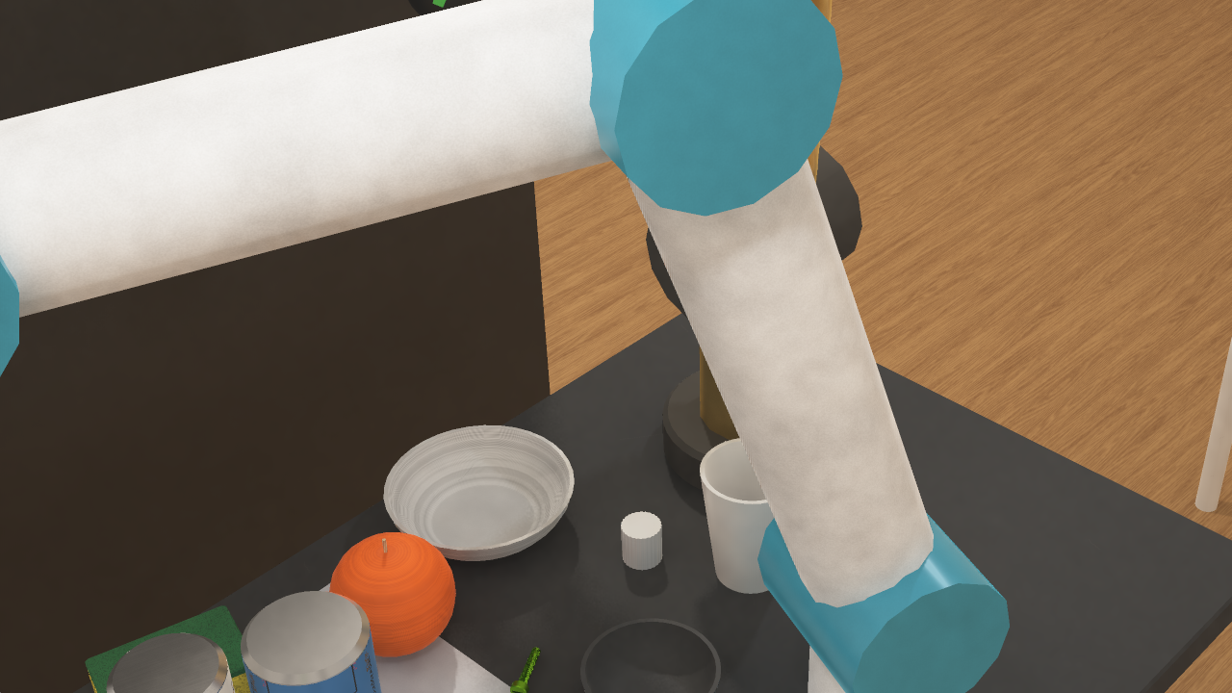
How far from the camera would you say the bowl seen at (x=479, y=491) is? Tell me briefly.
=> Around 121.3 cm.
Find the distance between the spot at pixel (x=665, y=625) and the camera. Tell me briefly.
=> Maybe 106.6 cm.
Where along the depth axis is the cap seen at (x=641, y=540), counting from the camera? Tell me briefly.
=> 112.9 cm.
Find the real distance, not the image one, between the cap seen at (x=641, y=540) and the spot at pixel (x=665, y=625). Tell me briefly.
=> The distance is about 8.0 cm.
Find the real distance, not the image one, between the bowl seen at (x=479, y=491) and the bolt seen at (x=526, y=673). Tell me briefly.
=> I get 18.9 cm.
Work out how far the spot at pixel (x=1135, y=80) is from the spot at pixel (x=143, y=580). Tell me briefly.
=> 237.5 cm or so.
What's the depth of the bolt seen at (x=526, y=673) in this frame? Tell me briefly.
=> Roughly 105.9 cm.
